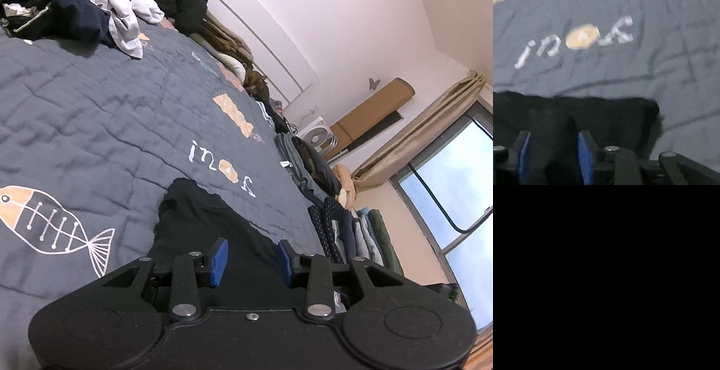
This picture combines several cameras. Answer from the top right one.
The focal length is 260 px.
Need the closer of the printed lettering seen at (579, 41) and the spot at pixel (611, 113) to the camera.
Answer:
The spot at pixel (611, 113) is closer to the camera.
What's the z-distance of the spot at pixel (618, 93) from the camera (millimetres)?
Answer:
I'd estimate 310mm.
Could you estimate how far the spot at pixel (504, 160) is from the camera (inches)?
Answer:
The spot at pixel (504, 160) sits about 3.5in away.
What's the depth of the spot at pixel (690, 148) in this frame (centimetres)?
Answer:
Somewhere near 23.1cm.
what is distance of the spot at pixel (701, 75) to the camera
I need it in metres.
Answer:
Its depth is about 0.291m.
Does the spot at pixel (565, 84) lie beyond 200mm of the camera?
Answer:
yes
